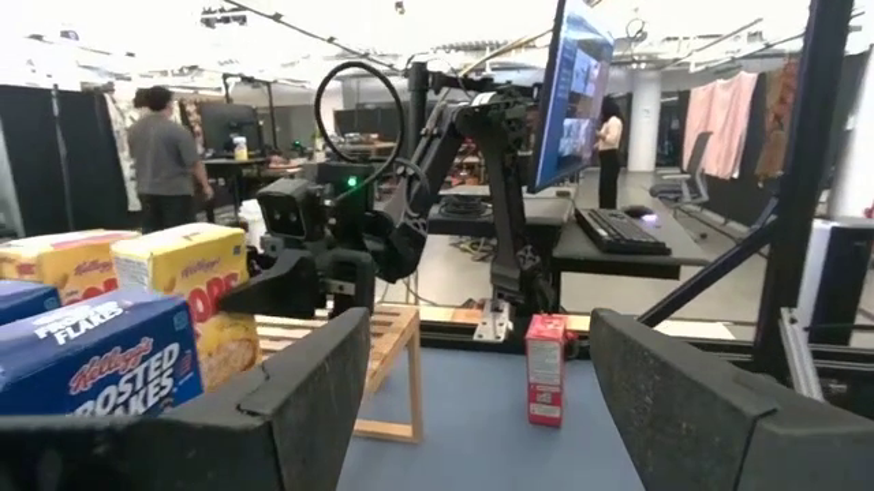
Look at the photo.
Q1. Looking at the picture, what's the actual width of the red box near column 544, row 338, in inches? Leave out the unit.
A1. 1.6

